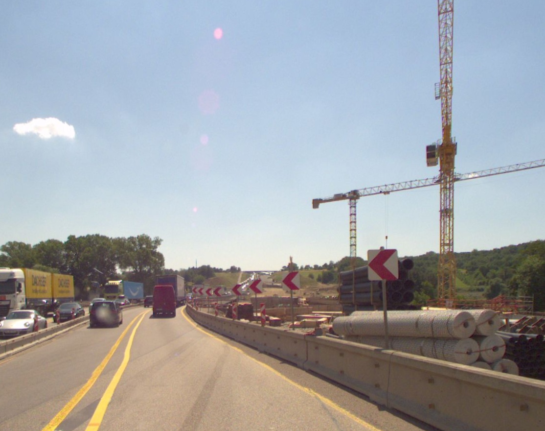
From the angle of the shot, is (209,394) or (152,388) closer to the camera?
(209,394)

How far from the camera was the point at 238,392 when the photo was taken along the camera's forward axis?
25.6ft

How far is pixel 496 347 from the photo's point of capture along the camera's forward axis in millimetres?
8715

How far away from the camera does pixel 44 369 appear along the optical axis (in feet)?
34.1

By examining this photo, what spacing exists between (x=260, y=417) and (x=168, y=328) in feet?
70.1

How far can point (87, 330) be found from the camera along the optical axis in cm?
2400

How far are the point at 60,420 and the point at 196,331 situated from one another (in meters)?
18.5

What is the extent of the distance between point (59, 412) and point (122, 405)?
3.07 ft

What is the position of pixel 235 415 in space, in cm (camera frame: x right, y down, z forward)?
(-50, 268, 620)

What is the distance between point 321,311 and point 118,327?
794 inches

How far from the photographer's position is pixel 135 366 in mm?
10970

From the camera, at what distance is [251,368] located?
10650mm

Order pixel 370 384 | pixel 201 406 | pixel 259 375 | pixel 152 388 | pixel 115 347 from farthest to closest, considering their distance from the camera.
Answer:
pixel 115 347 > pixel 259 375 > pixel 152 388 > pixel 370 384 > pixel 201 406

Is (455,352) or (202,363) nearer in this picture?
(455,352)

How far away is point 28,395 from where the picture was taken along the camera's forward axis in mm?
7274

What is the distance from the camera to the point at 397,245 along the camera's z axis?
7.71m

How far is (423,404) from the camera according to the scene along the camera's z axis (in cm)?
608

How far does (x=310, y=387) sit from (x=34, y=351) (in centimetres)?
1077

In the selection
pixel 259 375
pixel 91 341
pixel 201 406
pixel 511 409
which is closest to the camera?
pixel 511 409

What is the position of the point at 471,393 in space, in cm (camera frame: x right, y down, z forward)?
(205, 185, 523)

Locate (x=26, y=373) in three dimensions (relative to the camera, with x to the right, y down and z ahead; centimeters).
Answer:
(-563, 348, 967)

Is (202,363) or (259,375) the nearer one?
(259,375)

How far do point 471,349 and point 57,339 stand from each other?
16.8m
